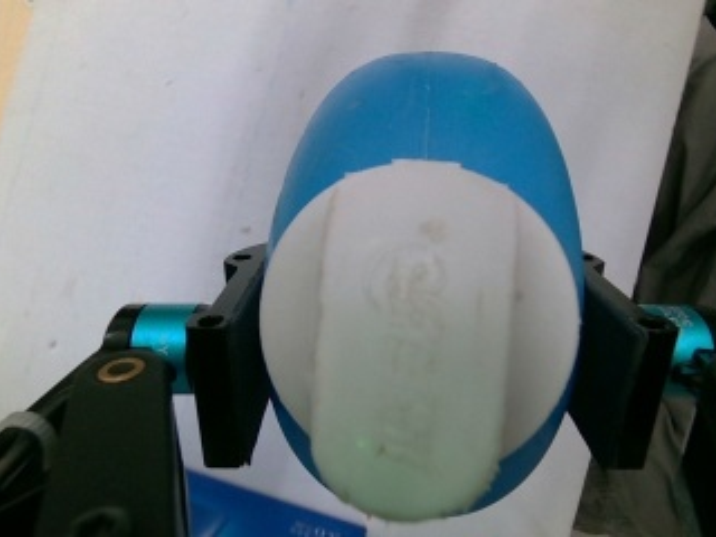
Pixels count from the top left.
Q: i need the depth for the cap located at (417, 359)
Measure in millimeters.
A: approximately 65 mm
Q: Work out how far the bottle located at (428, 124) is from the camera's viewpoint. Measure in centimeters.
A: approximately 8.2 cm
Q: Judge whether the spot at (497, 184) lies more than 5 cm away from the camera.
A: yes
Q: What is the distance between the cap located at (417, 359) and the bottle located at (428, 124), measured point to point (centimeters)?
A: approximately 4.1 cm
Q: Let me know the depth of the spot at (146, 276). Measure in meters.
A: approximately 0.374 m
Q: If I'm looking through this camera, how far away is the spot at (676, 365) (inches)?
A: approximately 3.1 in
